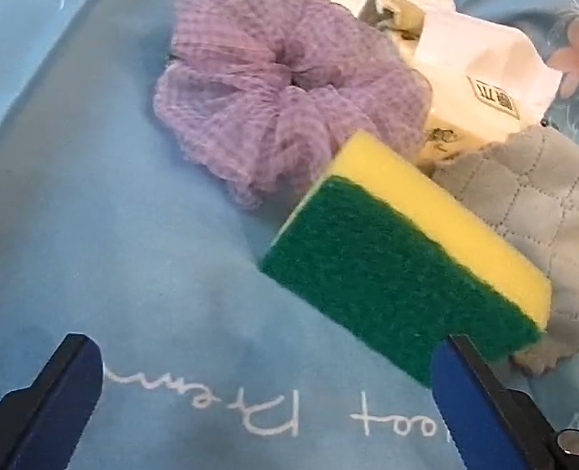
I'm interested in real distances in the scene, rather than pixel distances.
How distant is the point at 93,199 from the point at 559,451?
0.536 ft

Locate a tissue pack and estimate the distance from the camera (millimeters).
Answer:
(485, 72), 272 millimeters

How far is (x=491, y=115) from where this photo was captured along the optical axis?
256mm

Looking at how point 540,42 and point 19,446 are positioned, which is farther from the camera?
point 540,42

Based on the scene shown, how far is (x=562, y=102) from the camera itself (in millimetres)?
445

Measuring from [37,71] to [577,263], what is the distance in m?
0.291

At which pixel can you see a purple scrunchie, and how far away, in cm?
(289, 80), 20.7 cm

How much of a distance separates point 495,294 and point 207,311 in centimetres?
9.6

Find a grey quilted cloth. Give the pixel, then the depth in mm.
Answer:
(558, 227), 254 mm

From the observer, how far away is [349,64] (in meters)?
0.206

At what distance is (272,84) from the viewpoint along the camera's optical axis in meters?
0.201

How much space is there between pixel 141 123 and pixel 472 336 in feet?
0.521

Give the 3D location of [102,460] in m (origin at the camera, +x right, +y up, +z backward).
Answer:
(-0.051, -0.064, -0.124)

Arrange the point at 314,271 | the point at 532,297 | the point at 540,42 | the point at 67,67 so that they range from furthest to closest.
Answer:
the point at 540,42, the point at 67,67, the point at 314,271, the point at 532,297

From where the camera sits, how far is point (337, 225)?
159 mm

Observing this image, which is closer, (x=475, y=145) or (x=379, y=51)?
(x=379, y=51)

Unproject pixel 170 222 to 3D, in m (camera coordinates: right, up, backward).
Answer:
(-0.045, 0.005, -0.185)

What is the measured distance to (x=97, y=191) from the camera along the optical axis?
17.6 centimetres

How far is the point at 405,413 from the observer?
182 millimetres

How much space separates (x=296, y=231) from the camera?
0.169 metres
